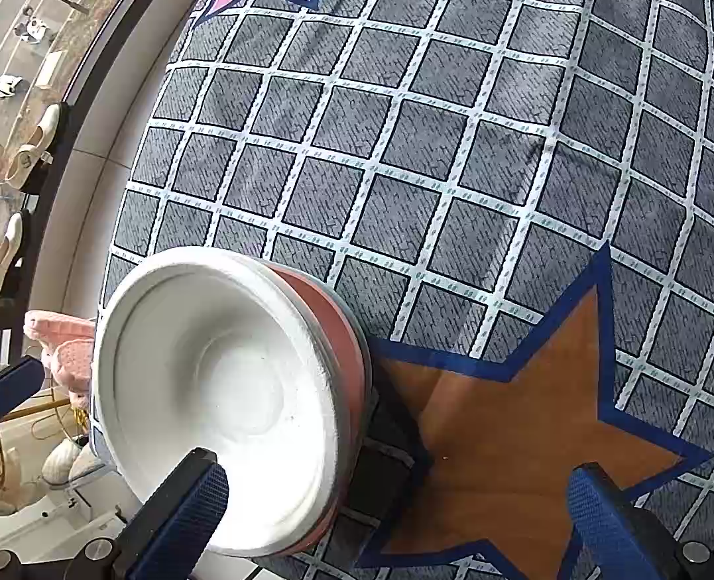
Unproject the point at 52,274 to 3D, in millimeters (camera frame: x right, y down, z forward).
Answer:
(-1232, -110, 1320)

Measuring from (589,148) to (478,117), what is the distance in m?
0.078

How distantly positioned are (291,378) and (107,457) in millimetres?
269

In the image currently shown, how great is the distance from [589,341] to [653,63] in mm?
226

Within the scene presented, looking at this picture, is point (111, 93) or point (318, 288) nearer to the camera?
point (318, 288)

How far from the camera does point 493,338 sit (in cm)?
25.0

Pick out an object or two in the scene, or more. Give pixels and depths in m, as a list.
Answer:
- checked grey cover [457,157]: 0.264 m

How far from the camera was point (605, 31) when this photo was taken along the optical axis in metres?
0.224

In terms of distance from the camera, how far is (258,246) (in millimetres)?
302

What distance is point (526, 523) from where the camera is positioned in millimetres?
239

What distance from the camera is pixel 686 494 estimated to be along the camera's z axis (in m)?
0.205

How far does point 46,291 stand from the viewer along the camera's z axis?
1.309m

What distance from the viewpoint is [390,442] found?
0.880ft

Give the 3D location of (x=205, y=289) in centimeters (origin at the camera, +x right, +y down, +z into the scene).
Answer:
(-9.3, -0.2, 24.1)

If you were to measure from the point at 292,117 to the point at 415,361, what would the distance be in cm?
20.4

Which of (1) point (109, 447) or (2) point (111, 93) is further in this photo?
(2) point (111, 93)

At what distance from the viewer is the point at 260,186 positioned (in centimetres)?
30.0
